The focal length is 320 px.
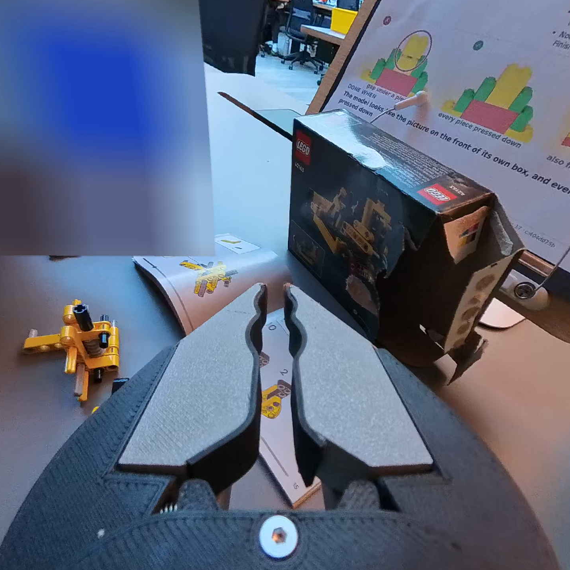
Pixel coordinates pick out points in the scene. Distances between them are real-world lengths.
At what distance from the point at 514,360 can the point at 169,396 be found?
294 millimetres

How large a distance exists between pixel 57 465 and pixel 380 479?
0.210 feet

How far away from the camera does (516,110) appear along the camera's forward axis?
0.245 m

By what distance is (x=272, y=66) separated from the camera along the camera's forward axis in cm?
474.6

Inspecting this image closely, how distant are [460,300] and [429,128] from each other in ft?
0.577

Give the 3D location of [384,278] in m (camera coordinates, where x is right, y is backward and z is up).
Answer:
(0.067, -0.218, 0.002)

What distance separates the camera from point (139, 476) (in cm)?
5.8

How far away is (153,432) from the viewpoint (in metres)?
0.066

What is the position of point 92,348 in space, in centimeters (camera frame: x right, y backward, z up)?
(-11.8, -18.9, -4.1)

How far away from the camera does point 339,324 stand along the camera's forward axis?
0.351 feet

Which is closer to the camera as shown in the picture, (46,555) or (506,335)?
(46,555)

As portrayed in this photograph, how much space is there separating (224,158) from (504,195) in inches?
14.26

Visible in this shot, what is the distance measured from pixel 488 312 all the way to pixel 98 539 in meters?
0.342

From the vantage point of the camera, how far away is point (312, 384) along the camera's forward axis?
0.081 metres

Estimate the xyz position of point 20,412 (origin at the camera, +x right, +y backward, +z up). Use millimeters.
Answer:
(-149, -169, -73)

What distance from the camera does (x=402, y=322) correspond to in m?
0.238

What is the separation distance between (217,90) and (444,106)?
0.615 metres

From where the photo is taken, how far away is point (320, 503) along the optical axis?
6.31 inches

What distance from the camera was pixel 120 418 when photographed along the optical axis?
2.73 inches
